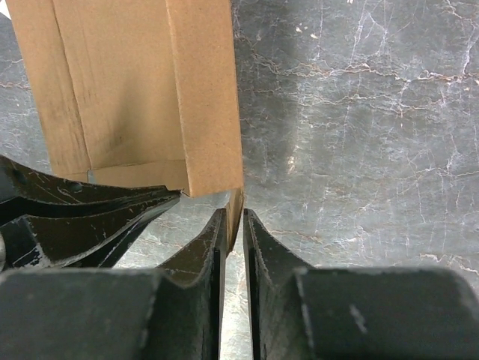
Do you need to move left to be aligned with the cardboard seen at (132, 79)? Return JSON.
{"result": true}

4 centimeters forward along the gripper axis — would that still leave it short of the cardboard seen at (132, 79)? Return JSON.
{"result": true}

